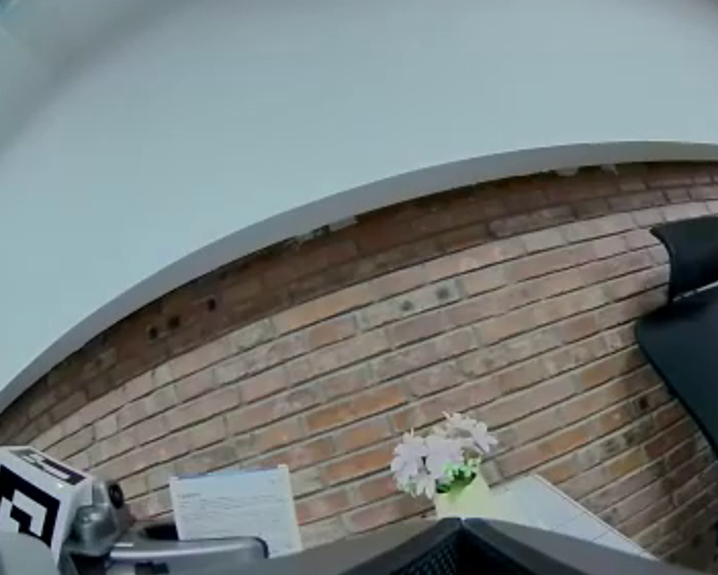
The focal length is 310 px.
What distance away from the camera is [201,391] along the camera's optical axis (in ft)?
2.44

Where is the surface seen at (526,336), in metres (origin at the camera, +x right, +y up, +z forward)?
(0.374, -0.099, 0.622)

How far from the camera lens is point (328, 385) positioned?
677 millimetres

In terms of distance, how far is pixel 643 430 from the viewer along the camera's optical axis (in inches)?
18.82

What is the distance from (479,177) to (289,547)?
2.518 ft

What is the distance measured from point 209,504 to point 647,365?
0.89 meters

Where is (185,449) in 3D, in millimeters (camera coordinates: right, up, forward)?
(-462, -370, 707)

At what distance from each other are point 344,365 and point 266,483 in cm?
49.2

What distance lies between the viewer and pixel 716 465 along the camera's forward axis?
0.38 meters

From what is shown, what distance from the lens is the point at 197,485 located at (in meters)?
0.19

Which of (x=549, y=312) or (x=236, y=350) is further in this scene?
(x=236, y=350)

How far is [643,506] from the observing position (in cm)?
40.9

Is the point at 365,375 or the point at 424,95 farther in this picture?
the point at 424,95

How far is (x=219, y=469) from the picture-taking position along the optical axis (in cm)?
67.0

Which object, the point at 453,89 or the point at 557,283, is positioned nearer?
the point at 557,283

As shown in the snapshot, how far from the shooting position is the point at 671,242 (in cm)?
45.5

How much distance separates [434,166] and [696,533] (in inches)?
47.06

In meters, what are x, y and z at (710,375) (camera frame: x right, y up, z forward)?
(0.738, -0.139, 0.368)

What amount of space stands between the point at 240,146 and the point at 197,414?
638 mm

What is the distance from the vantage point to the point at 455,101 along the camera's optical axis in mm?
705

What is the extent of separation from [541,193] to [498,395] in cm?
54.9
